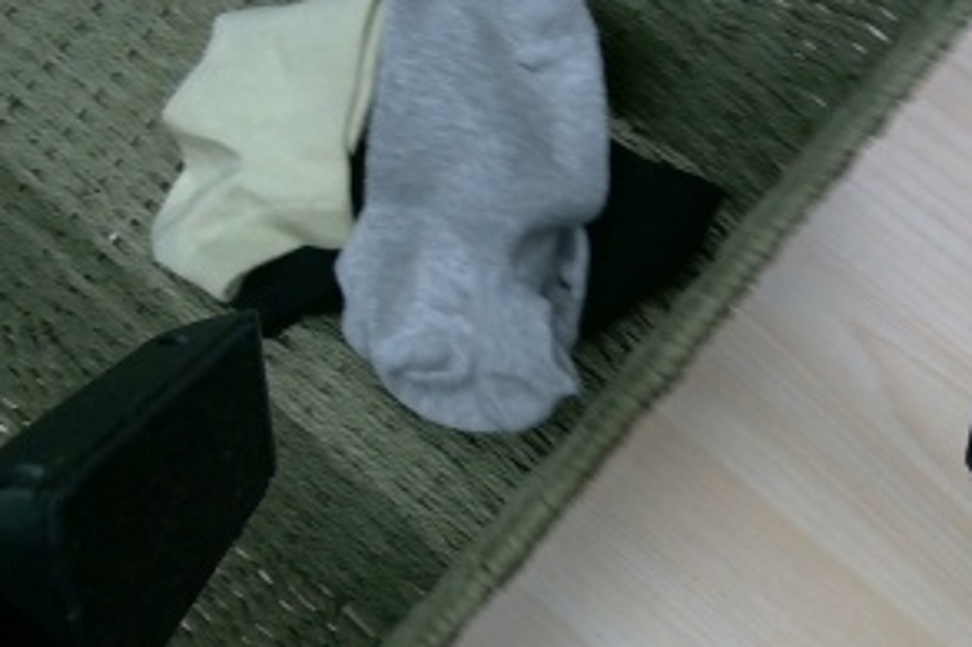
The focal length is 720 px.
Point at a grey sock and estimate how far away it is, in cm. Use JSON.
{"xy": [462, 267], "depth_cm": 22.2}
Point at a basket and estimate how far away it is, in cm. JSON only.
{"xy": [784, 4], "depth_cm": 21.9}
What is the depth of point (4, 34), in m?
0.291
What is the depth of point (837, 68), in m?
0.225
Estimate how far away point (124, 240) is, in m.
0.280
